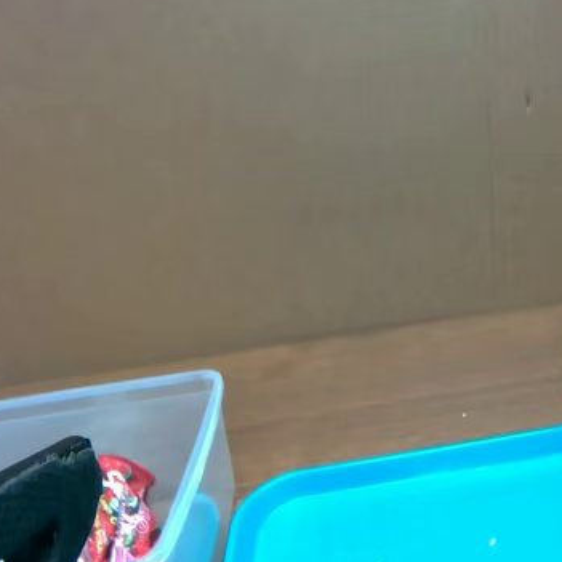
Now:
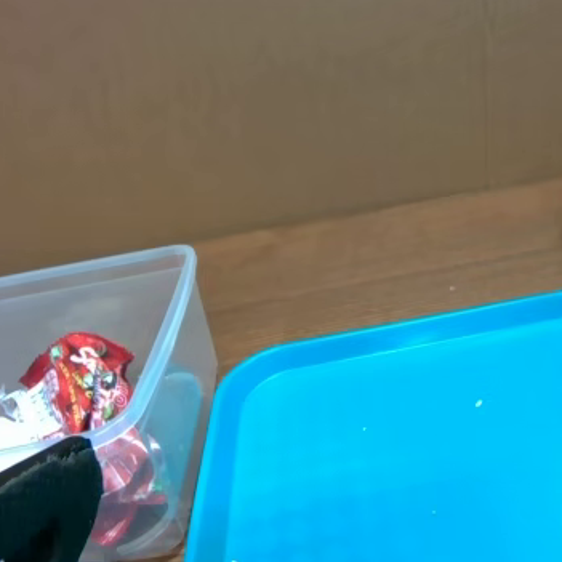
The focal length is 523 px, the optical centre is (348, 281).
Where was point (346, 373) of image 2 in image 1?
[361, 503]
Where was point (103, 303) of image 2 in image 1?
[130, 423]
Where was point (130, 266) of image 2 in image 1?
[160, 389]
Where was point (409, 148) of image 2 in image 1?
[422, 272]
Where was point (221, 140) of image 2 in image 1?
[247, 260]
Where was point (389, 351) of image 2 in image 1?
[404, 480]
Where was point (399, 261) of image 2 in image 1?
[413, 384]
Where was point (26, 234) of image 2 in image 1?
[55, 341]
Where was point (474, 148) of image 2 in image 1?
[484, 273]
